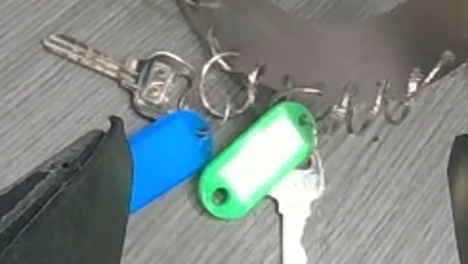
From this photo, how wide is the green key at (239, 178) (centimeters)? 2.0
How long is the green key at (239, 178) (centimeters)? 4.7
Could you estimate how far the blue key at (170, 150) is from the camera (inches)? 9.5
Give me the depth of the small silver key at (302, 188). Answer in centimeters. 26.7
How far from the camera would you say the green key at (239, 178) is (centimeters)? 24.4
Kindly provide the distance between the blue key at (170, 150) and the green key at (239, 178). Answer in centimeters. 2.4
